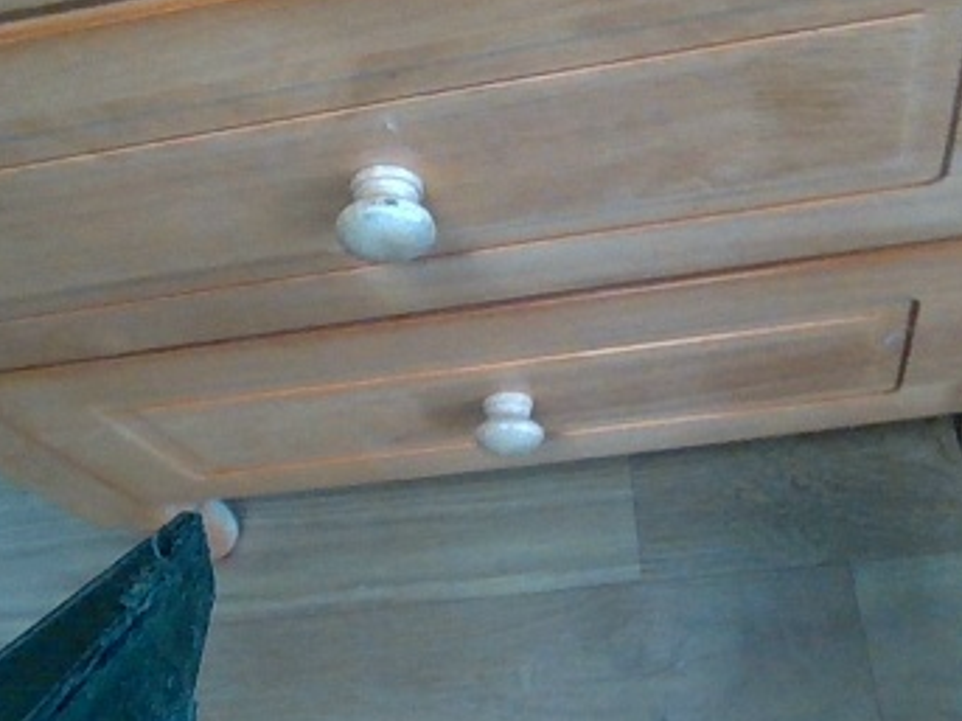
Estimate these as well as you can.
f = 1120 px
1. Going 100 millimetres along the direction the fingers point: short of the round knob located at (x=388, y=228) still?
yep
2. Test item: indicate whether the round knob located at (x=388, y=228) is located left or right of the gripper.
left
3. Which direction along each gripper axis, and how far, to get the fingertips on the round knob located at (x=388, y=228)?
left 49 millimetres, down 54 millimetres, forward 169 millimetres
